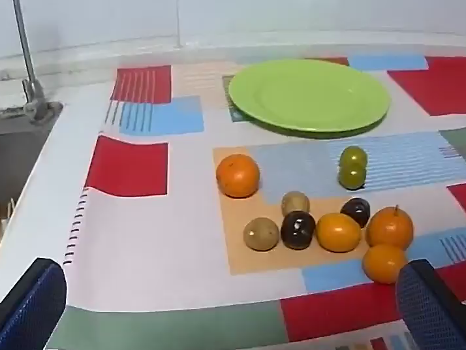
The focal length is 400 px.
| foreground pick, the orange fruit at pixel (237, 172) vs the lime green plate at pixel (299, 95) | The orange fruit |
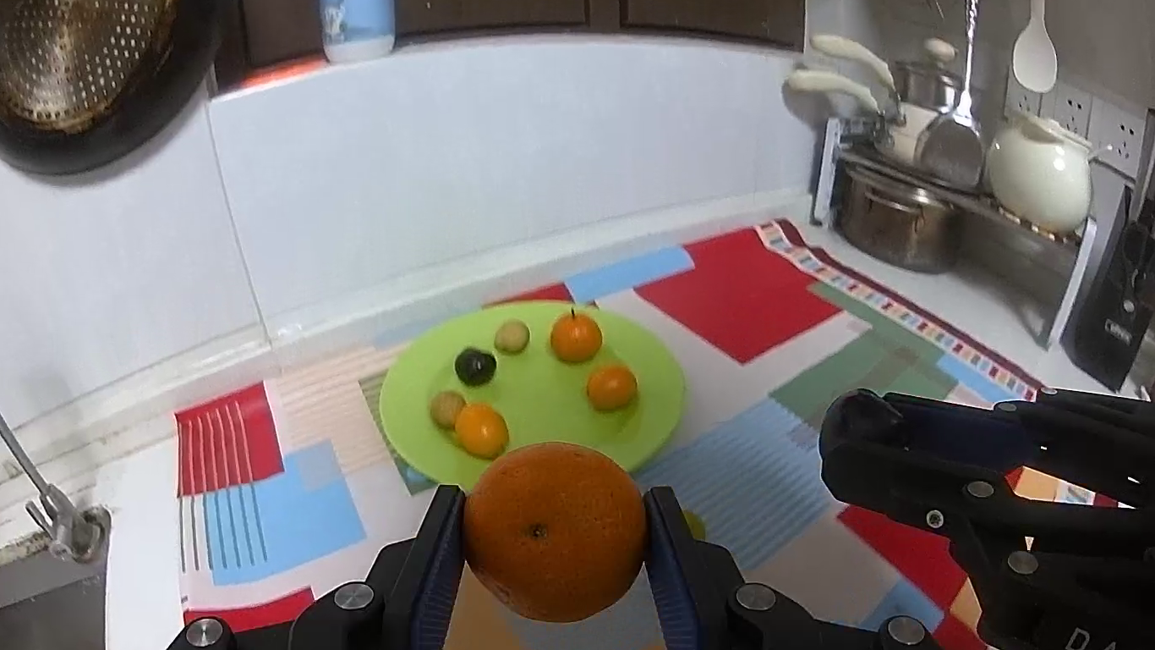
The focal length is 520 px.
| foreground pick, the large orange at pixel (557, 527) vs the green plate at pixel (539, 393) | The large orange |
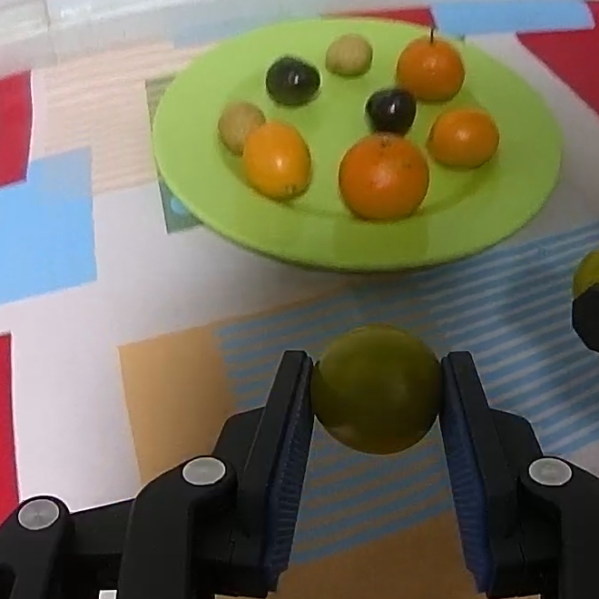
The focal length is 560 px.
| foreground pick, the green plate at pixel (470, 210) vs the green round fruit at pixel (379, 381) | The green round fruit |
